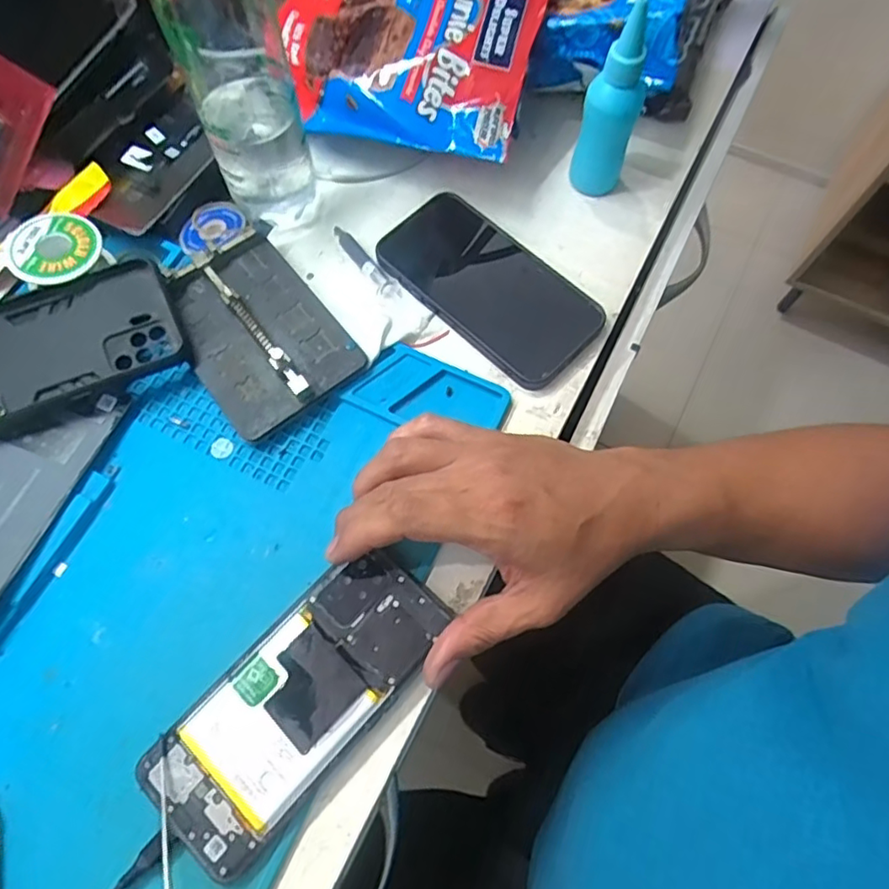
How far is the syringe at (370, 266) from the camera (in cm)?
40.1
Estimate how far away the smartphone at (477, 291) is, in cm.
39.1
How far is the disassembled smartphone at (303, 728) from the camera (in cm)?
30.1
